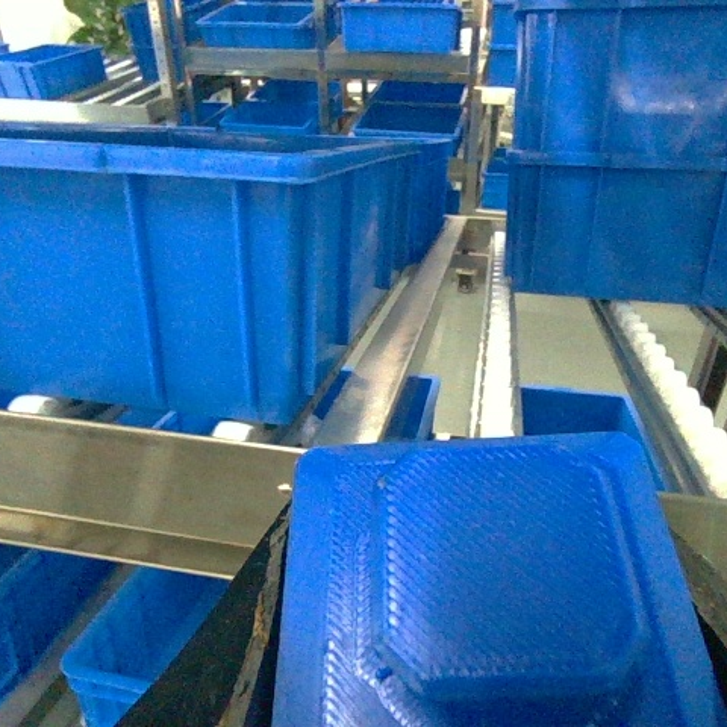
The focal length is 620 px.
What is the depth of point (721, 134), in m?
0.665
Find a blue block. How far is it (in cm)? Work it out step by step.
Pixel: (496, 582)
Opposite edges: (287, 580), (683, 580)
Size in the image = 683 − 287 = 396 px
Real size ≈ 4.4 cm
Depth = focal length × real size / size in the image = 620 × 4.4 / 396 = 6.9 cm
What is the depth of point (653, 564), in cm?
6.8
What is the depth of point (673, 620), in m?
0.065
